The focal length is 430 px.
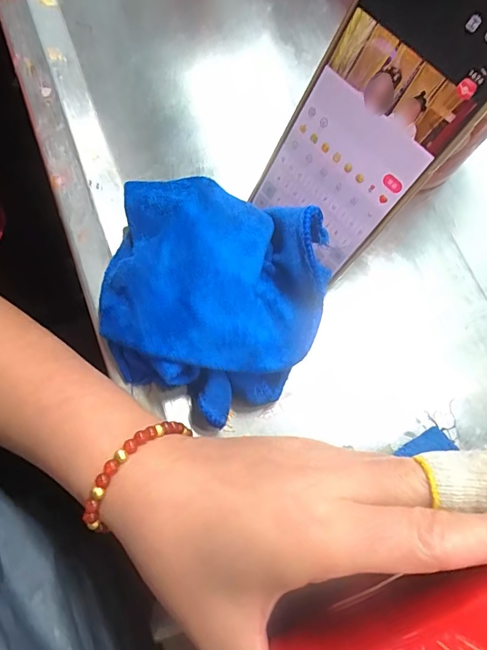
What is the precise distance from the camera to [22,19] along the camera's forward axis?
30.3 cm

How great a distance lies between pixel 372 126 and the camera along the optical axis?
0.673 ft

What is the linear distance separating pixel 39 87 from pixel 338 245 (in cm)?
24.4

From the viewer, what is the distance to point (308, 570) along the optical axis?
0.468 ft

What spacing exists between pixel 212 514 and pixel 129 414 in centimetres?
6.8

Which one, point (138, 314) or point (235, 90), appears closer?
point (138, 314)

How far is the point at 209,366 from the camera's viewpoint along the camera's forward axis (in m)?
0.221

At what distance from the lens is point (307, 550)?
14.3cm

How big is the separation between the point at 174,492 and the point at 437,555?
0.095 meters

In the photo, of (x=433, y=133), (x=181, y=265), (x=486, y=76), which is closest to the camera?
(x=486, y=76)

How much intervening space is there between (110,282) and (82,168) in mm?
96

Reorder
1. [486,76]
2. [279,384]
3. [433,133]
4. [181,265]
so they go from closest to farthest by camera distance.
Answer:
[486,76] < [433,133] < [181,265] < [279,384]

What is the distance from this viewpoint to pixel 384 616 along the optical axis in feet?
0.502

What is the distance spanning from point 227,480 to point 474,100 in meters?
0.182

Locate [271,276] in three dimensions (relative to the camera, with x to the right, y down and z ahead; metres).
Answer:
(0.016, -0.028, 0.248)

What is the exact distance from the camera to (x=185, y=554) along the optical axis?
0.156 metres

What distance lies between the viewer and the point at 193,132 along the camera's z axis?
307 mm

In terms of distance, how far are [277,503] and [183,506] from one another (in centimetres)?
3.7

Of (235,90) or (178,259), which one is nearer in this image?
(178,259)

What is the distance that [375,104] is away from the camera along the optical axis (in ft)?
0.655

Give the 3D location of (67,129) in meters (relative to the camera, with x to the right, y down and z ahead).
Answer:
(-0.123, -0.136, 0.298)

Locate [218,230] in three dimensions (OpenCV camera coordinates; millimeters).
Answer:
(-13, -52, 234)

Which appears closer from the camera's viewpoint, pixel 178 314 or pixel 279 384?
pixel 178 314
